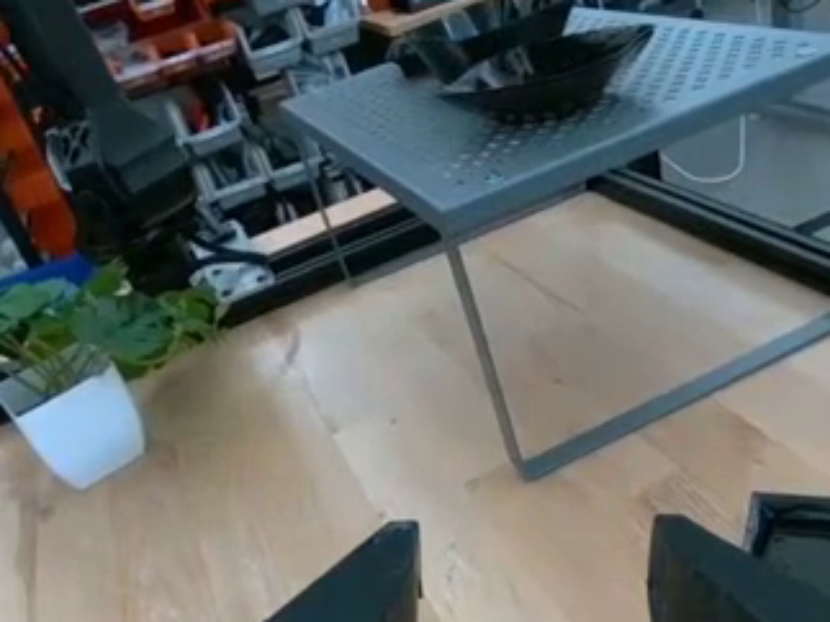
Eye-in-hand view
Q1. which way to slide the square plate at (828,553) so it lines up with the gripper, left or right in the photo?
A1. Left

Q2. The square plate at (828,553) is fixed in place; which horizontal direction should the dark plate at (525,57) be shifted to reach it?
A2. Right

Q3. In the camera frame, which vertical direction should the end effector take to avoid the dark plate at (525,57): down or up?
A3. Down

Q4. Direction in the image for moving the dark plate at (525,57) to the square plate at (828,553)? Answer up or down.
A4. Down

